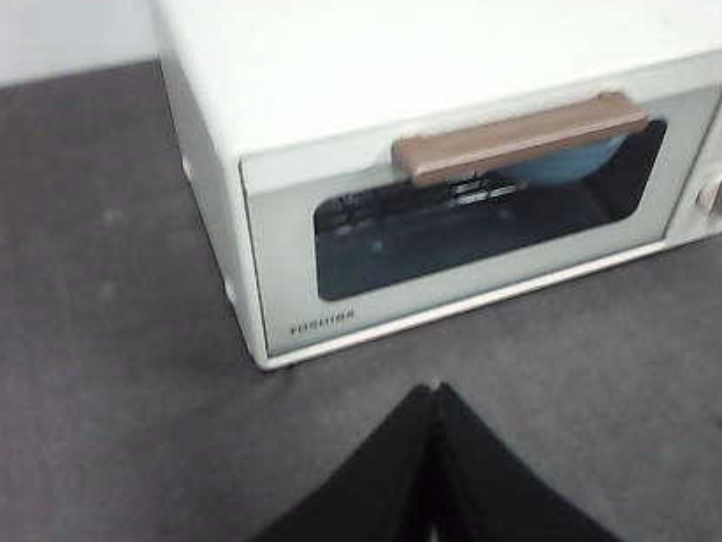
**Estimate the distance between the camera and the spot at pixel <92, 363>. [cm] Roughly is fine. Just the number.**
53

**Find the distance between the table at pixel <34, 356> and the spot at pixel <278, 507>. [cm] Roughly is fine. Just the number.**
19

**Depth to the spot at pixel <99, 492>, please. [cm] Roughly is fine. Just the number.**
48

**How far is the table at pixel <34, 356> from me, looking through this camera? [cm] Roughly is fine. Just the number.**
53

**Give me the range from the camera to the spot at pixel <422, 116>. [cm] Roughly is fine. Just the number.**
39

